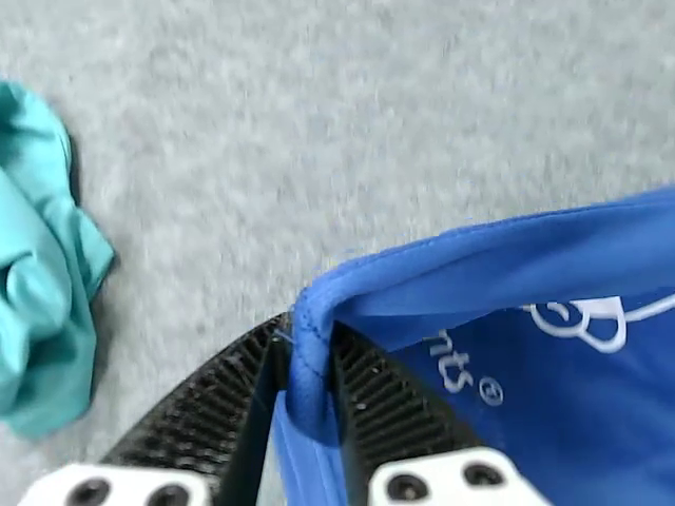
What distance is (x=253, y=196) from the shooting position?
0.27 m

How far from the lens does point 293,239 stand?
254 mm

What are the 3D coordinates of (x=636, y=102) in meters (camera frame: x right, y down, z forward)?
(0.186, -0.086, 0.287)

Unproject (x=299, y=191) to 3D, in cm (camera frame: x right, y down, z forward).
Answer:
(-1.5, -3.1, 26.6)

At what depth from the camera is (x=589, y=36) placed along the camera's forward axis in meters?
0.31

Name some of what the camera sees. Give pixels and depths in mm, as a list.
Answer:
- teal shirt (42, 306): 201 mm

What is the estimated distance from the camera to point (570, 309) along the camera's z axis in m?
0.22

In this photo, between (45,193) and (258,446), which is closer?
(258,446)

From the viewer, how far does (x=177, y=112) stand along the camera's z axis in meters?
0.29

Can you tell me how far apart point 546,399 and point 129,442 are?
0.18 metres

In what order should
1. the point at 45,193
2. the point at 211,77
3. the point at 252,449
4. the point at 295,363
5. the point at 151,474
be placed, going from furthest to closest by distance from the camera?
the point at 211,77 > the point at 45,193 > the point at 295,363 > the point at 252,449 > the point at 151,474

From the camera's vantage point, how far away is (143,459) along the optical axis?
0.08m

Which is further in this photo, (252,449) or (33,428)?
(33,428)

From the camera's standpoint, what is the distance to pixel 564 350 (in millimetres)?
214

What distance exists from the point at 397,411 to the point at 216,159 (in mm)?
214

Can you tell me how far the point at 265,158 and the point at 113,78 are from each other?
0.12 meters

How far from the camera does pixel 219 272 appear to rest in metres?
0.25
